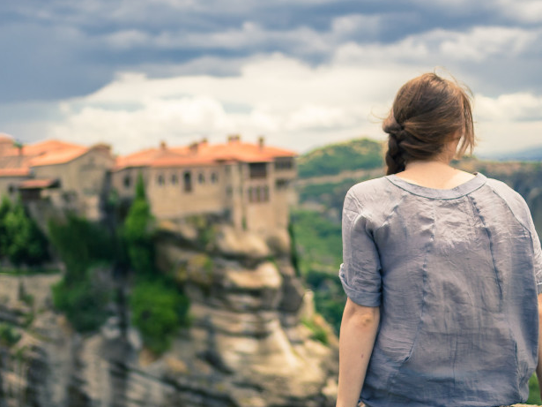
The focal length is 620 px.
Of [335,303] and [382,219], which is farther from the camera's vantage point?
[335,303]

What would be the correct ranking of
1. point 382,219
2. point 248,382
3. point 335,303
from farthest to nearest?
point 335,303 > point 248,382 > point 382,219

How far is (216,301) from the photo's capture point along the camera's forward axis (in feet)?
108

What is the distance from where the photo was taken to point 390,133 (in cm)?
408

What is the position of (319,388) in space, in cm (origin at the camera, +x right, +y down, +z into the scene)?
(246, 939, 3163)

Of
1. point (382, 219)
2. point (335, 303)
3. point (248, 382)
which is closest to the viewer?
point (382, 219)

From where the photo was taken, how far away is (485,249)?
374cm

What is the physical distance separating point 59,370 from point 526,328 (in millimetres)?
34060

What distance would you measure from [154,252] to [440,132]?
31.8m

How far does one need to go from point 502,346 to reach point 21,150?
4017 cm

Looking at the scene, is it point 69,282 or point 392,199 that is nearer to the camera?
point 392,199

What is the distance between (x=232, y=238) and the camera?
3397 centimetres

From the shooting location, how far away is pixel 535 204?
6727 cm

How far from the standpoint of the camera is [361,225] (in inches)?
145

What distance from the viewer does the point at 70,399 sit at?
112ft

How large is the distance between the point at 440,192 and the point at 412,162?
0.32m

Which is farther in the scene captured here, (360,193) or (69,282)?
(69,282)

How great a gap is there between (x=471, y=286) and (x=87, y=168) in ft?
111

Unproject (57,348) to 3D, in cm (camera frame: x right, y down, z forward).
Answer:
(-1189, 806, 3418)

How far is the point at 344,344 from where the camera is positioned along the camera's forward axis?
12.3 feet

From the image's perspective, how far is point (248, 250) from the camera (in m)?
33.5

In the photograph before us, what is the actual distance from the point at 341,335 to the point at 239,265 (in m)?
29.5

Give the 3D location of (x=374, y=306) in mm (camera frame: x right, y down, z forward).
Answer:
(617, 620, 3747)
